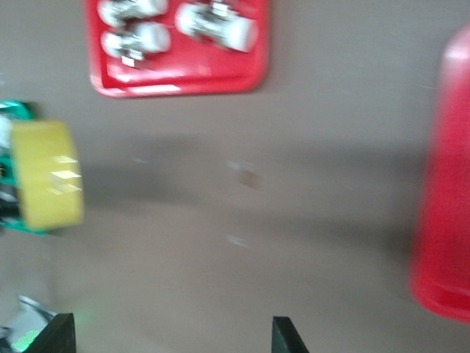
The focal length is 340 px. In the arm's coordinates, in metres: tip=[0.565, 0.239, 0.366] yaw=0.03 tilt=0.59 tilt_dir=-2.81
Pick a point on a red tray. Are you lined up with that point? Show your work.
Red tray: pixel (442, 285)
Where the gripper would land: (332, 179)
Error right in the picture ≈ 0.147 m
Error up in the picture ≈ -0.122 m
Picture right, in the arm's axes = (cos(yaw), sin(yaw)) = (cos(0.03), sin(0.03)) = (1.000, 0.030)
Picture up, in the arm's axes = (-sin(yaw), cos(yaw)) = (-0.030, 1.000)
Move = error right × picture right + error up × picture up = 0.147 × (1.000, 0.030) + (-0.122) × (-0.030, 1.000) = (0.151, -0.118) m
Target = tip + move = (0.565, 0.239) + (0.151, -0.118) = (0.716, 0.121) m
Length of the move = √(0.151² + (-0.118)²) = 0.192 m
Lined up (within 0.02 m)? 0.192 ≥ 0.02, so no
